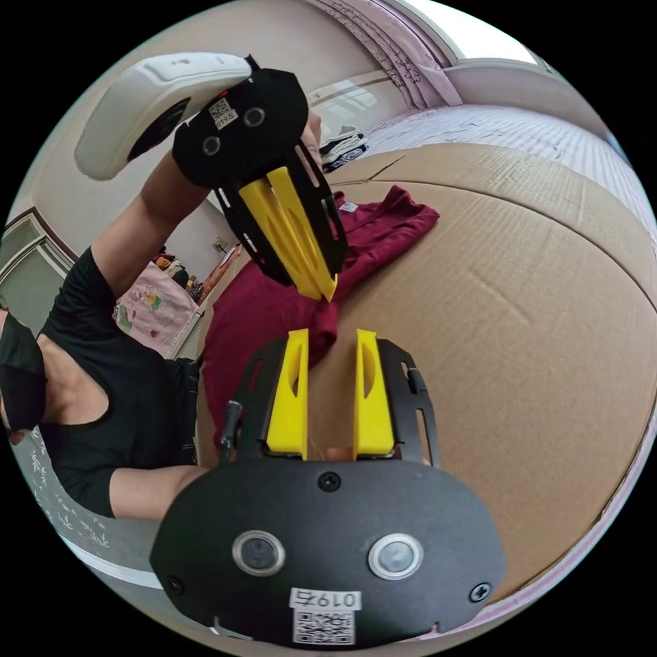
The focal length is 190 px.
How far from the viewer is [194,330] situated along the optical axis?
4.049 metres

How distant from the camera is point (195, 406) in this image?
1373 mm

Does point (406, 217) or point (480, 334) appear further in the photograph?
point (406, 217)

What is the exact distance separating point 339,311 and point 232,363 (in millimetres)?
824

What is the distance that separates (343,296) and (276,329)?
412mm

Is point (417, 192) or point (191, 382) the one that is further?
point (191, 382)

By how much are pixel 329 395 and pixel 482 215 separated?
0.962 meters

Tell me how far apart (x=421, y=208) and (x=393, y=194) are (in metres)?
0.212

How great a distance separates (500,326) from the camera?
39.2cm

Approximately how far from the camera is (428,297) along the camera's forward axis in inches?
22.48

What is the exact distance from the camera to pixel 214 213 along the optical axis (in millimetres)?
3968

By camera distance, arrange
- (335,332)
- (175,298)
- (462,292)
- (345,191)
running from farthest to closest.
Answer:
1. (175,298)
2. (345,191)
3. (335,332)
4. (462,292)

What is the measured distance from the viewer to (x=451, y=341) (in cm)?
46.9

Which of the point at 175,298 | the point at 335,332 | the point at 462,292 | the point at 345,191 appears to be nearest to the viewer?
the point at 462,292

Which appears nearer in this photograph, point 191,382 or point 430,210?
point 430,210

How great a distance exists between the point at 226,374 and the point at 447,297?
4.231 ft

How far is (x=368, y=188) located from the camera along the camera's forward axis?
1.175m

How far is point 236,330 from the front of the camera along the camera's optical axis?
1298 millimetres

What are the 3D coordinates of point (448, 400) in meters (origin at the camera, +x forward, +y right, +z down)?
(0.410, 0.300, 0.156)

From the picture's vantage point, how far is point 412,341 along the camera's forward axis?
1.781 ft

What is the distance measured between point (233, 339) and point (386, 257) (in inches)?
44.88

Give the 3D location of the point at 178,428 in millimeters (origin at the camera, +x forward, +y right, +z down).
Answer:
(1150, -1223, 723)

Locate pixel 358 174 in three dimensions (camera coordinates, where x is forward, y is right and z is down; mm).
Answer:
(1519, 295, -1697)
